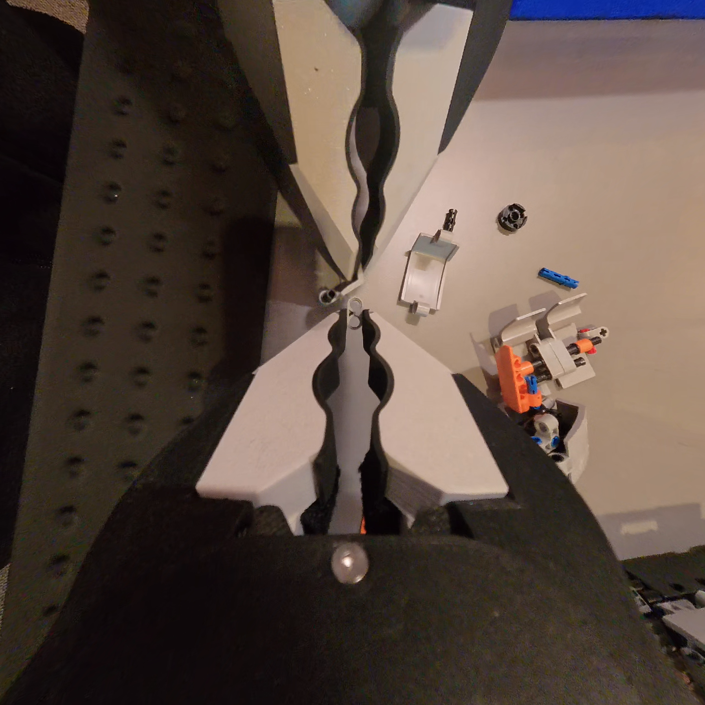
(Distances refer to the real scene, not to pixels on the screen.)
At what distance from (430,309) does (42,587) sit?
22.9cm

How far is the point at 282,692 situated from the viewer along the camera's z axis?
0.129 feet

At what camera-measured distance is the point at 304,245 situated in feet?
0.59

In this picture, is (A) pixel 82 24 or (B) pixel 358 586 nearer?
(B) pixel 358 586

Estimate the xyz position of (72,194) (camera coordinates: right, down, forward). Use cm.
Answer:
(-13.2, -7.5, 14.8)

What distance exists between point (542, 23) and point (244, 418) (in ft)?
0.99

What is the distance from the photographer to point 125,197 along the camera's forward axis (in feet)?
0.49

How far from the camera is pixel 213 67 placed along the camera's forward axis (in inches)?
6.15

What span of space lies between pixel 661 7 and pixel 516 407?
0.28 m

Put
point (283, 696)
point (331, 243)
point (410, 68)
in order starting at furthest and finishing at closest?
point (331, 243) → point (410, 68) → point (283, 696)

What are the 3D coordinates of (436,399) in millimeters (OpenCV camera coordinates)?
(23, 12, 86)

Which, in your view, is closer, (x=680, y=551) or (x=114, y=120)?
(x=114, y=120)

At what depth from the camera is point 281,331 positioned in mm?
178

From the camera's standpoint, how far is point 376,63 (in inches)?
4.20

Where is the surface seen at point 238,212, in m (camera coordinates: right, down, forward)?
(-0.057, -0.071, 0.157)

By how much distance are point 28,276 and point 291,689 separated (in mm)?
197

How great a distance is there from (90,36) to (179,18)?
4.3 centimetres

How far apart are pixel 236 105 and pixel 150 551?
19.1 centimetres

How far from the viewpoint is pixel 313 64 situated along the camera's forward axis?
3.66 inches

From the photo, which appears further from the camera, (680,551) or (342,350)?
(680,551)

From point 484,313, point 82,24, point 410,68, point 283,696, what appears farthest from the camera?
point 82,24

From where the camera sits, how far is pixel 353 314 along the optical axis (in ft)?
0.54

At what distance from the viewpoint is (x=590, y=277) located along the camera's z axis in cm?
20.0
